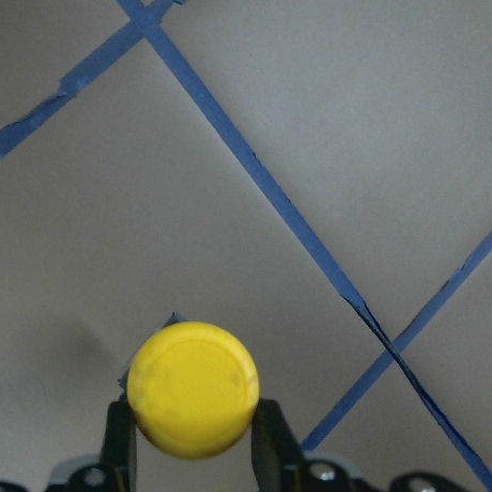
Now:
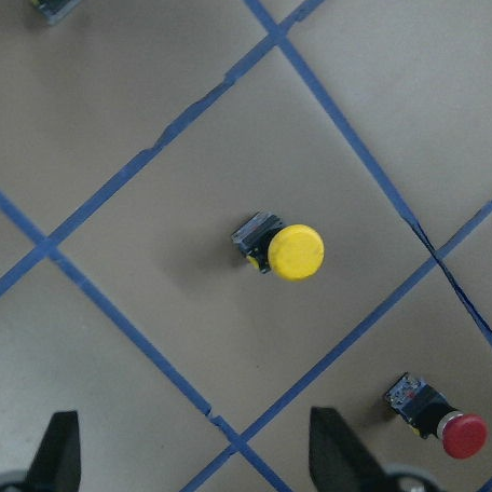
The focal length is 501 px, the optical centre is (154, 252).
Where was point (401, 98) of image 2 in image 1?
[335, 125]
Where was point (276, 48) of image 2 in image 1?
[144, 42]
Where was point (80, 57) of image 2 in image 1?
out of view
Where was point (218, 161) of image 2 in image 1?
[54, 218]
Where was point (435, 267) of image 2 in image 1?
[391, 364]
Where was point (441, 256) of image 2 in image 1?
[399, 348]
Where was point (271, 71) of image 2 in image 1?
[136, 78]
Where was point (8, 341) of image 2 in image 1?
out of view
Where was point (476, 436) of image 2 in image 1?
out of view
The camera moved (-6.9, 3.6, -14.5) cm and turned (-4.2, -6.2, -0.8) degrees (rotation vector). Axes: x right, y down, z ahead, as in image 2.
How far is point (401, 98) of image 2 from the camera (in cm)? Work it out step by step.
Match in image 1: (335, 125)
Lens distortion: small
With the camera's turn undone = (335, 125) rotated by (4.2, 6.2, 0.8) degrees = (406, 81)
Parallax in y = 81 − 98 = -17 px
Pixels from centre = 81 − 252 = -171 px
Depth = (focal length × move down − pixels from centre × move ahead) ÷ parallax = (501 × 3.6 − (-171) × (-14.5)) ÷ (-17) = (1803.6 − 2479.5) ÷ (-17) = -675.9 ÷ (-17) = 39.8 cm
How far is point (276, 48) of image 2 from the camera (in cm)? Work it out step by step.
Match in image 1: (144, 42)
Lens distortion: small
With the camera's turn undone = (144, 42) rotated by (4.2, 6.2, 0.8) degrees = (202, -3)
Parallax in x = 202 − 276 = -74 px
Pixels from centre = 202 − 154 = 48 px
Depth = (focal length × move right − pixels from centre × move ahead) ÷ parallax = (501 × (-6.9) − 48 × (-14.5)) ÷ (-74) = (-3456.9 − (-696)) ÷ (-74) = -2760.9 ÷ (-74) = 37.3 cm
